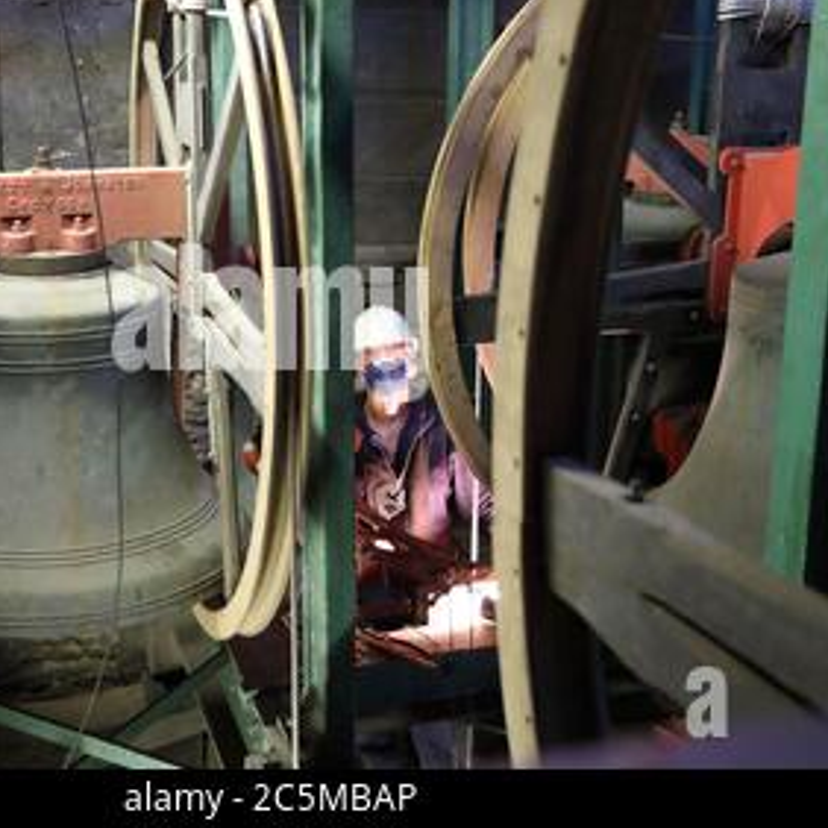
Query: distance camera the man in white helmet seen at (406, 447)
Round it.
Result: 493 cm.
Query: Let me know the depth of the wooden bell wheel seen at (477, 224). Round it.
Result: Depth: 462 cm.
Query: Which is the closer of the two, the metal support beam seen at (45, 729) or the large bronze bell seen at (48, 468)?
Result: The large bronze bell, it seems.
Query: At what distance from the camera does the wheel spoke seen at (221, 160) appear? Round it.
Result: It's about 367 cm away.
